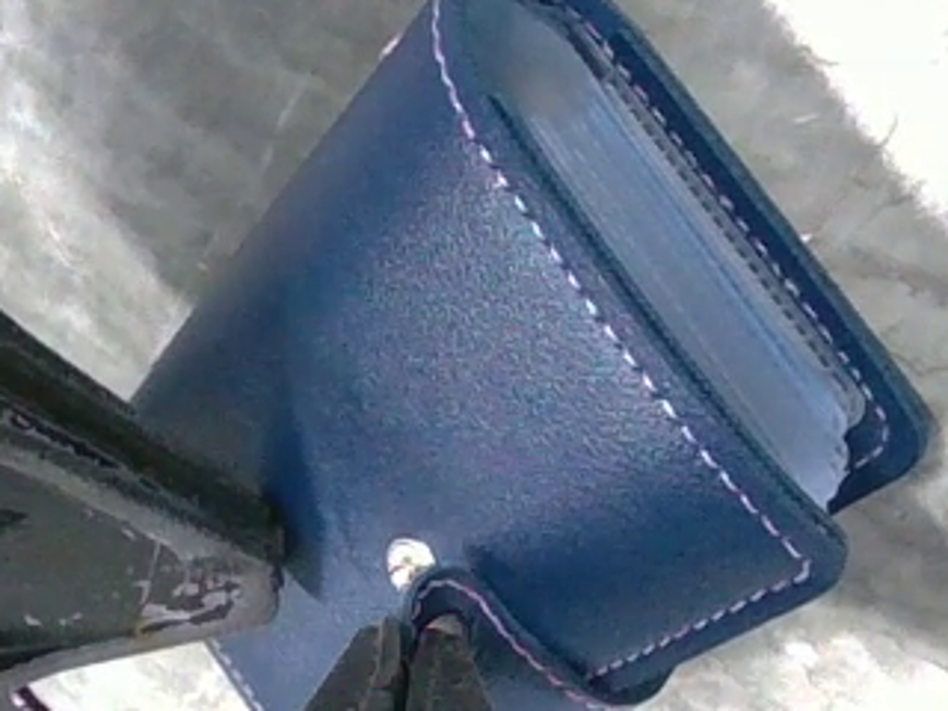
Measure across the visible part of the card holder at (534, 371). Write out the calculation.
Real span ~ 7.1 cm
Opposite edges: (294, 175), (676, 666)
Span in the image = sqrt((676 - 294)**2 + (666 - 175)**2) = 622 px
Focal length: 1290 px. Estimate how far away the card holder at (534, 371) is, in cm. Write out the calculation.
Depth = focal length * real span / span in the image = 1290 * 7.1 / 622 = 14.7 cm
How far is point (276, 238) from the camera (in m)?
0.155
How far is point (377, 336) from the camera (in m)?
0.147
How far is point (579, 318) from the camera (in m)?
0.128
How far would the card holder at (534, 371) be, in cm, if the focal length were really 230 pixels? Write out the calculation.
Depth = focal length * real span / span in the image = 230 * 7.1 / 622 = 2.6 cm
